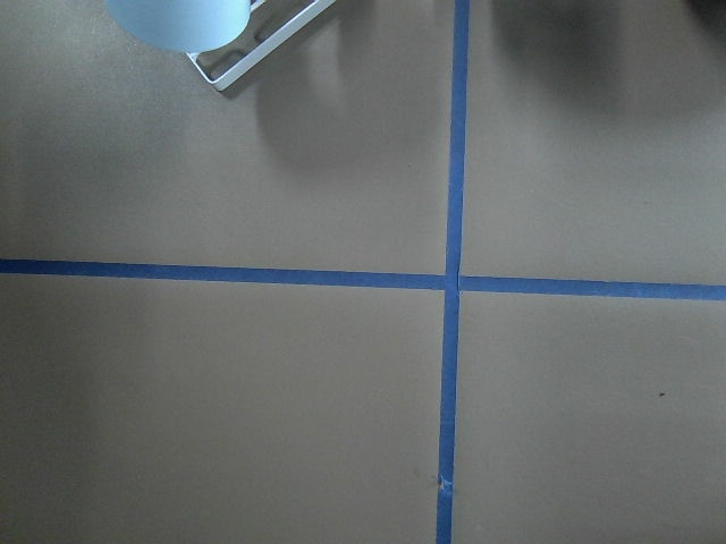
estimated depth of the surface at column 243, row 71: 36.2 centimetres
real distance the surface at column 65, row 273 to the surface at column 562, row 60: 36.9 centimetres
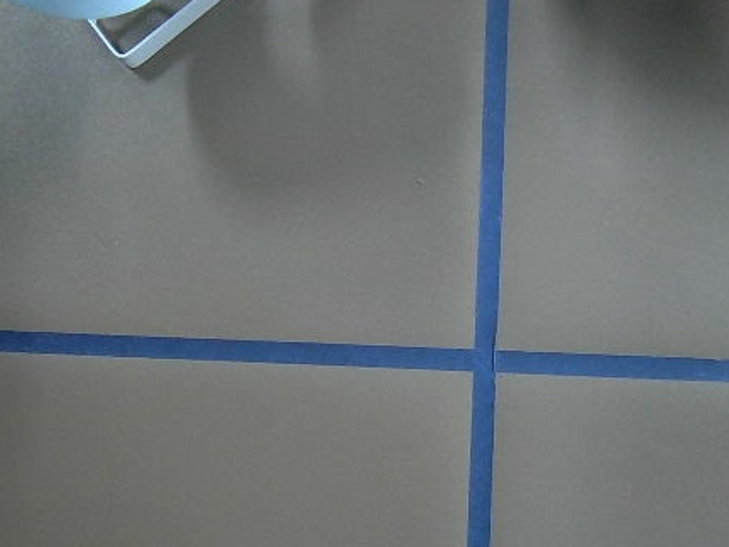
estimated depth of the surface at column 334, row 200: 35.4 centimetres
real distance the surface at column 105, row 87 to the surface at column 423, row 55: 14.5 centimetres
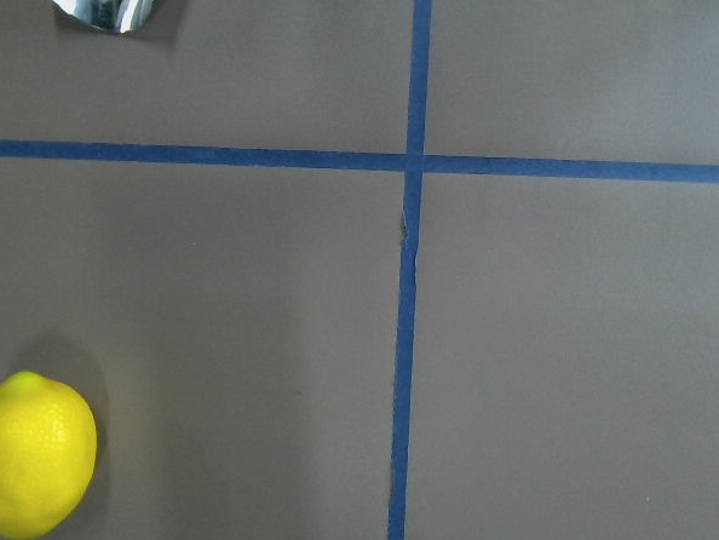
estimated depth of the surface at column 85, row 87: 32.2 centimetres
real distance the surface at column 85, row 87 to the surface at column 456, row 539: 34.5 centimetres
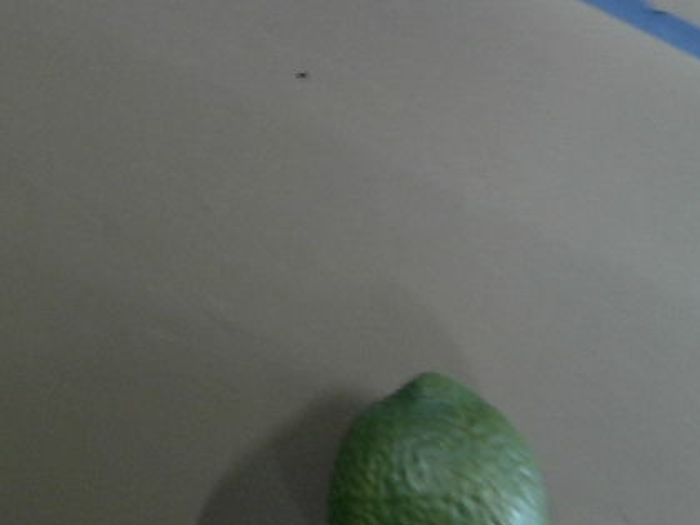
estimated depth of the surface at column 460, row 365: 26.2 centimetres
real distance the surface at column 474, row 505 to the surface at column 460, row 365: 6.3 centimetres
